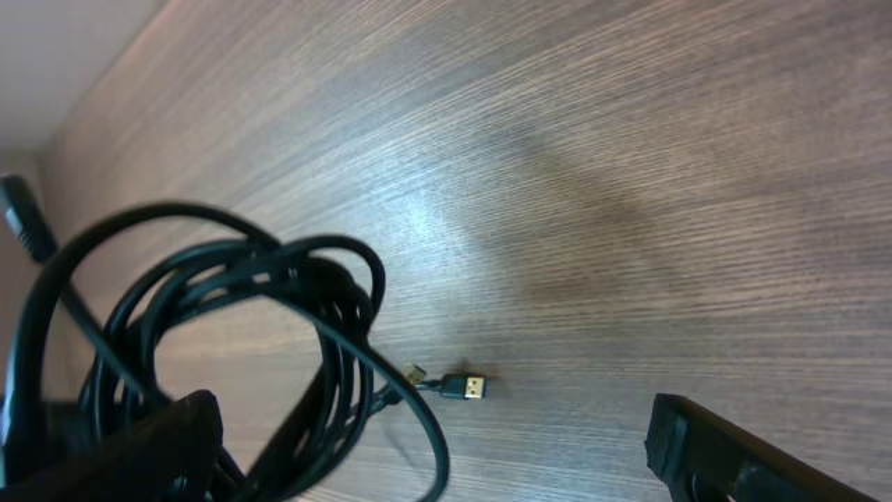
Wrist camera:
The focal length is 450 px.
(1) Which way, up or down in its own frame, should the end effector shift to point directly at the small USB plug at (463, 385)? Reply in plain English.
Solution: It's down in the gripper's frame.
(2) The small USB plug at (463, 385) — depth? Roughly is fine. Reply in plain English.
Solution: Approximately 29 cm.
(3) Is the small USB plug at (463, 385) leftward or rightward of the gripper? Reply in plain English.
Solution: Easy: right.
